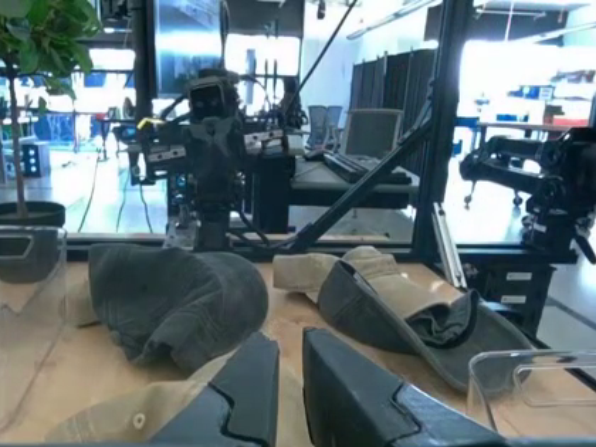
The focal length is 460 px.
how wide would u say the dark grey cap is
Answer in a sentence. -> Width-wise, the dark grey cap comes in at 0.11 m.
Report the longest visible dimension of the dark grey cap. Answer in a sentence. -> Tip to tip, the dark grey cap measures about 0.18 m.
